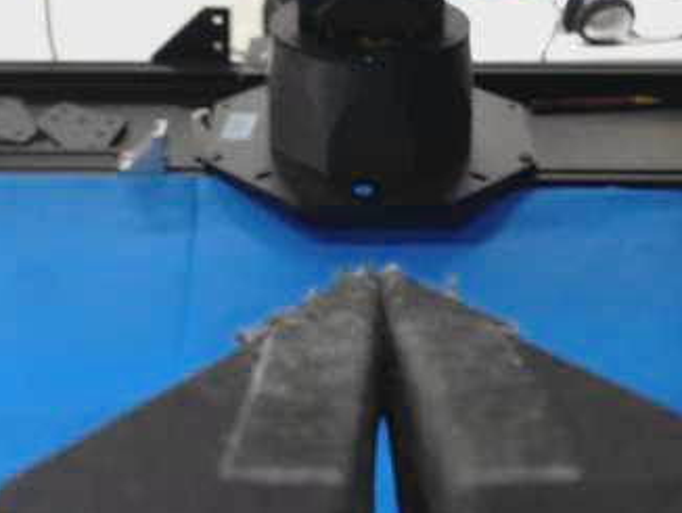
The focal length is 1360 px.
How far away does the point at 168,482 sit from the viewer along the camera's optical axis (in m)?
0.088

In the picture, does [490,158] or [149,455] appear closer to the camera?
[149,455]

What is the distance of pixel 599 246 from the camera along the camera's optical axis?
2.638 feet

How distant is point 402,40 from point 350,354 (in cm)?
72.8

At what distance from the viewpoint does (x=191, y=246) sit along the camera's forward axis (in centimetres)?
80.2

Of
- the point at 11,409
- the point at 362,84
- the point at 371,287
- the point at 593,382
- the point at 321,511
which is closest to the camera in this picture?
the point at 321,511

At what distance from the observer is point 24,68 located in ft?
3.433

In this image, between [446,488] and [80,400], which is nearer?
[446,488]

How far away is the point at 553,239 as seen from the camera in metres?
0.809

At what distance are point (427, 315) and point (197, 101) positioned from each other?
914 mm

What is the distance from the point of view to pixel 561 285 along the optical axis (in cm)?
76.2

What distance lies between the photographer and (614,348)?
70.5 centimetres

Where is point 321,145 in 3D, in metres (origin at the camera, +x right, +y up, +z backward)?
(-0.012, 0.069, -0.852)

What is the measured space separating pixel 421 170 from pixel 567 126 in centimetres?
16.6

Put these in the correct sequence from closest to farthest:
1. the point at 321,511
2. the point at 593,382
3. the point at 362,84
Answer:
the point at 321,511 → the point at 593,382 → the point at 362,84

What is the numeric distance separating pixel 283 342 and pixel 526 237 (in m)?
0.698

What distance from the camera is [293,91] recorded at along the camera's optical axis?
85.5 cm

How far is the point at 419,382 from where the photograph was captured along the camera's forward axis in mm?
118

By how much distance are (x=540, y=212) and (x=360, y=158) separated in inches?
4.58

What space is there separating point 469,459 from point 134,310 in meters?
0.654

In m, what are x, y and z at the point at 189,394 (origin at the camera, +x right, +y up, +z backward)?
(-0.012, -0.011, -0.108)

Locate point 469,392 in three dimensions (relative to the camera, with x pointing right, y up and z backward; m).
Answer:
(0.010, -0.011, -0.109)

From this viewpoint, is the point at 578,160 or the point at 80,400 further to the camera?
the point at 578,160
